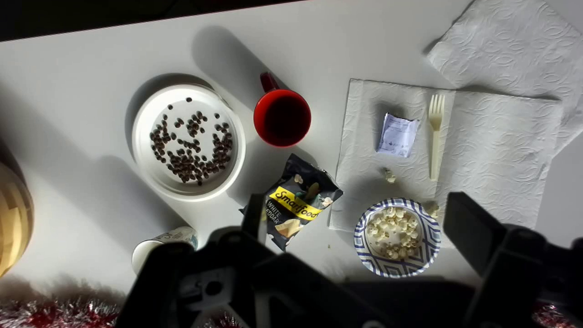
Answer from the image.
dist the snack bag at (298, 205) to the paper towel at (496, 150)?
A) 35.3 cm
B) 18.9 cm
A
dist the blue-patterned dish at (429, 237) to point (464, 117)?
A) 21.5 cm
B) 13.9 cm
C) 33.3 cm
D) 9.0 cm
A
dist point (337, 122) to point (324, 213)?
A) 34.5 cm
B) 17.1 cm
B
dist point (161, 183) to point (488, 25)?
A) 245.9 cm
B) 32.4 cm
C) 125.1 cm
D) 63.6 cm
D
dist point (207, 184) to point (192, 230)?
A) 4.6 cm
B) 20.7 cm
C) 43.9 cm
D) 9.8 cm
D
